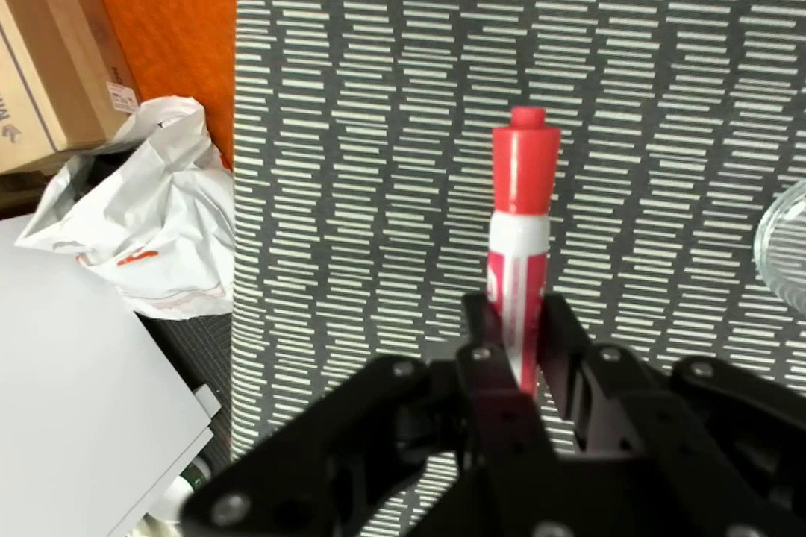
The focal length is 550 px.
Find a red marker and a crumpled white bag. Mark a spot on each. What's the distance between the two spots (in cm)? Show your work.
Red marker: pixel (524, 171), depth ≈ 14.8 cm
Crumpled white bag: pixel (163, 217), depth ≈ 77.5 cm
Difference across the image ≈ 38.6 cm
Depth difference = 77.5 - 14.8 = 62.7 cm
Total distance = √(difference across the image² + depth difference²) = √(38.6² + 62.7²) = 73.6 cm
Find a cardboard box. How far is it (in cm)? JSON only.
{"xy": [5, 82], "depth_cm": 73.2}
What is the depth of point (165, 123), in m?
0.870
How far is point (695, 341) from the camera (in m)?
0.324
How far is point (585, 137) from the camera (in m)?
0.300
